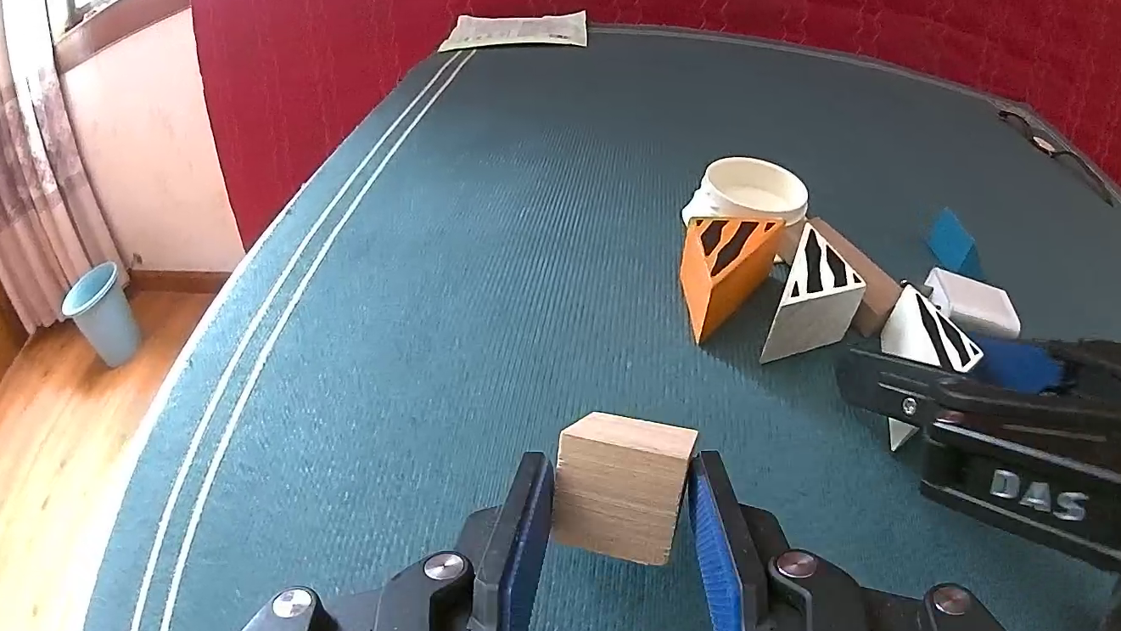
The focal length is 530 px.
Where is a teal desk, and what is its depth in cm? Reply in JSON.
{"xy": [420, 278], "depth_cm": 21.2}
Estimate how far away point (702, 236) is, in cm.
19.1
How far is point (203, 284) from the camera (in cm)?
121.2
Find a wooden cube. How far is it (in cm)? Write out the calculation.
Location: (624, 494)
Edge pixels: (555, 474), (681, 499)
Size in pixels = √((681 - 555)² + (499 - 474)²) = 128 px
Physical size ≈ 3.0 cm
Distance = focal length × physical size / size in pixels = 530 × 3.0 / 128 = 12.4 cm
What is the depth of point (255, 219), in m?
0.706
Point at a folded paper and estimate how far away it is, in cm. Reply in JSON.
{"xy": [518, 31], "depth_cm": 46.7}
